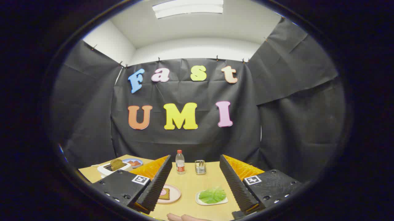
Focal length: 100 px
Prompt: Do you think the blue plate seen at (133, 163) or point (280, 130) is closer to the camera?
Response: The blue plate seen at (133, 163)

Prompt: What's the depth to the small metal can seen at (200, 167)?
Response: 593 mm

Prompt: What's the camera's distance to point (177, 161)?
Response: 570 mm

